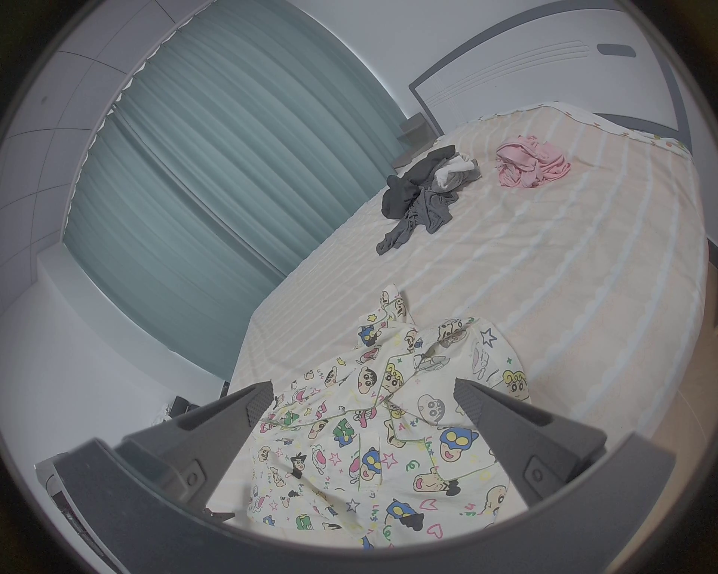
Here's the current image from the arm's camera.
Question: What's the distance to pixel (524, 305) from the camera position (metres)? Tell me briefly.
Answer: The z-distance from the camera to pixel (524, 305) is 0.24 m.

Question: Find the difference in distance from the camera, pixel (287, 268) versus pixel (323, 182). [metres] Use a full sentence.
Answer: Behind pixel (323, 182), at a greater camera distance, sits pixel (287, 268), by 0.23 m.

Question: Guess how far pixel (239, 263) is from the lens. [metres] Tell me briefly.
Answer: By my estimate, pixel (239, 263) is 1.47 m from the camera.

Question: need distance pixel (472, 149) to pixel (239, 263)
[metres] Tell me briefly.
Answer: The distance separating pixel (472, 149) and pixel (239, 263) is roughly 1.73 m.

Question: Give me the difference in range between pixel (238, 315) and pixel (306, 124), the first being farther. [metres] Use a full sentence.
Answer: The additional distance from the camera to pixel (238, 315), beyond pixel (306, 124), is 0.55 m.

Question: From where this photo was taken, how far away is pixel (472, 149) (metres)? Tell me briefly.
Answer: Along the camera's viewing axis, pixel (472, 149) is 0.58 m out.

